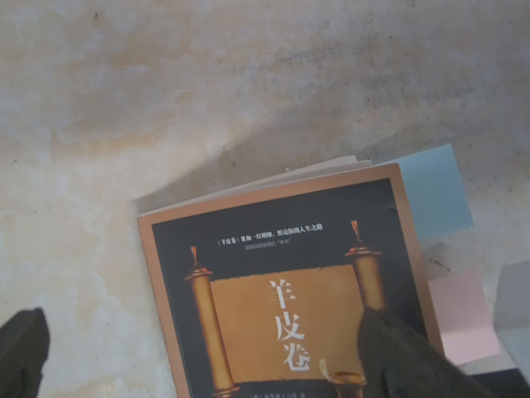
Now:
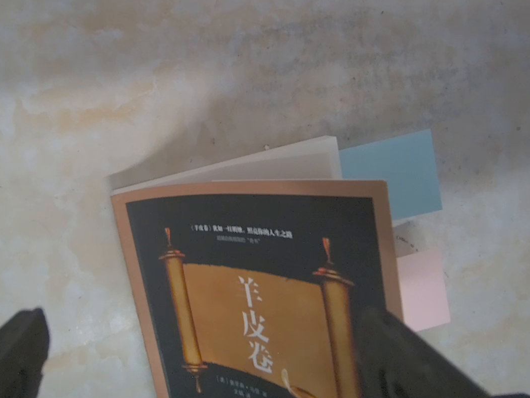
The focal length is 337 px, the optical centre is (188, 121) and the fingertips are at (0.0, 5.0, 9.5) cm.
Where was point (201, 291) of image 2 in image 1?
[231, 305]
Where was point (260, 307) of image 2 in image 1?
[294, 306]
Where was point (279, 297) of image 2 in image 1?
[313, 289]
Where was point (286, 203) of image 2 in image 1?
[313, 199]
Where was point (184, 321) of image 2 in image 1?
[213, 343]
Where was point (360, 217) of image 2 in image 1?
[382, 197]
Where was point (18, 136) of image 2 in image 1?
[53, 164]
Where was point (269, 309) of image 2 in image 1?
[303, 304]
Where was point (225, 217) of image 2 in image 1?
[253, 226]
